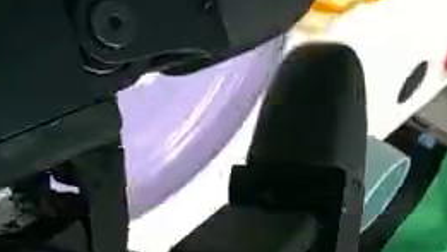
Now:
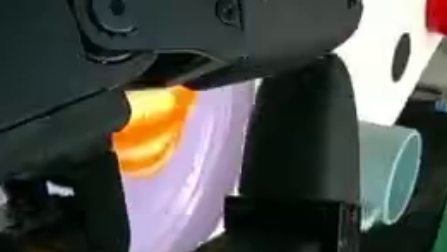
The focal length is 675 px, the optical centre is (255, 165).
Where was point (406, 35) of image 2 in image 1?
[425, 63]
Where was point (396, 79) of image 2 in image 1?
[400, 101]
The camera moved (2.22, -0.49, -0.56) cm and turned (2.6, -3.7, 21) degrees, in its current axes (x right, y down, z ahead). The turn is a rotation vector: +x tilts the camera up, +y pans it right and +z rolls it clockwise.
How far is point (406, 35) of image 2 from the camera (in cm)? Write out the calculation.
In image 1: (425, 63)
Lens distortion: small
With the camera's turn undone = (425, 63) rotated by (-2.6, 3.7, -21) degrees = (427, 30)
Disparity in x = 427 − 406 = 21 px
Pixels from centre = 427 − 255 = 172 px
Depth = (focal length × move right − pixels from centre × move ahead) ÷ disparity = (675 × 2.22 − 172 × (-0.56)) ÷ 21 = (1498.5 − (-96.32)) ÷ 21 = 1594.82 ÷ 21 = 75.9 cm
